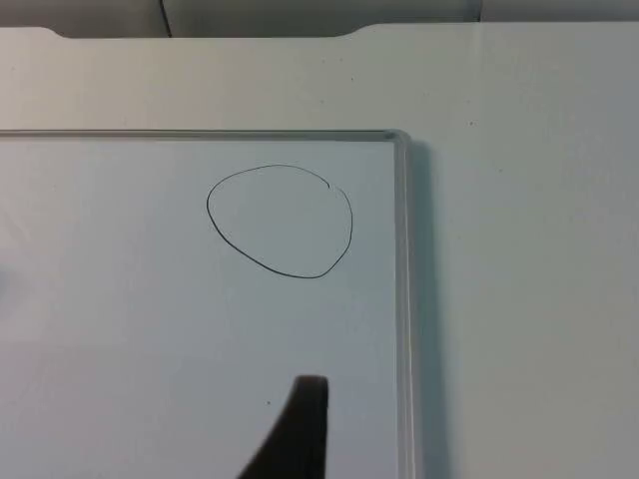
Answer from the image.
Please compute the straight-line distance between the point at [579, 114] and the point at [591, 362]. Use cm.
~28.5 cm
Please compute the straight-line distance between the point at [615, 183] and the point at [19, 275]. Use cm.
~50.6 cm
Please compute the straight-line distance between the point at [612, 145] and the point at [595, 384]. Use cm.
~25.9 cm
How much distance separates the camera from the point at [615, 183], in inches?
~21.0 in
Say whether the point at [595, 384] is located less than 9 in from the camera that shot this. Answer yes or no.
no
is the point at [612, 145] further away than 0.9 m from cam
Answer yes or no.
no
